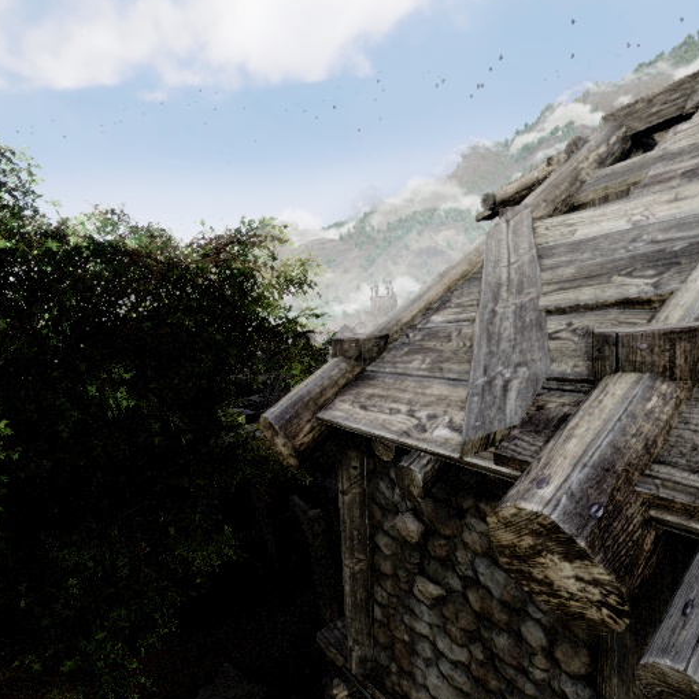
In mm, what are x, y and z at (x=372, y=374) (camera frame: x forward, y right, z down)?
(3591, 191, 218)

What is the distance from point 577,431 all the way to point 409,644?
304cm

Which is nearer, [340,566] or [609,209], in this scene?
[609,209]

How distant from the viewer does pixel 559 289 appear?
2966 millimetres

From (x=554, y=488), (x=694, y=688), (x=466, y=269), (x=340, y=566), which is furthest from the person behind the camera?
(x=340, y=566)

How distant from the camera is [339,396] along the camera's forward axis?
11.7 feet

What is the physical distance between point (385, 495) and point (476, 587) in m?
1.07

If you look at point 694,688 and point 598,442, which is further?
point 598,442

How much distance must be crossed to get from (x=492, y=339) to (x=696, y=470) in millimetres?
1466

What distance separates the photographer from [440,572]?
3306mm

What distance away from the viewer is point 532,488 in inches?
61.0

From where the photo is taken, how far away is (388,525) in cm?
383

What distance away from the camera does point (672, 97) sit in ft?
18.2

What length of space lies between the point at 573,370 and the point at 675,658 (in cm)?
137

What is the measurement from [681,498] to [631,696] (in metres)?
1.35

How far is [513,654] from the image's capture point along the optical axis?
9.03ft

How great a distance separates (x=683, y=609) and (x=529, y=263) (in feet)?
9.32

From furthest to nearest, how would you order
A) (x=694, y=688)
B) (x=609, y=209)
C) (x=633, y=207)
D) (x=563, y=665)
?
(x=609, y=209) → (x=633, y=207) → (x=563, y=665) → (x=694, y=688)

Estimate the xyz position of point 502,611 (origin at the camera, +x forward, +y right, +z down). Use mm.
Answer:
(2807, 1017, 1748)

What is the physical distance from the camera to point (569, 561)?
1.43m

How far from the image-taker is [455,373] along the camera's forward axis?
9.49ft

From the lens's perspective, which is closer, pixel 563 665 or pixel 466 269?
pixel 563 665

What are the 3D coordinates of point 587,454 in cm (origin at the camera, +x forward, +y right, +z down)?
(156, 87, 39)
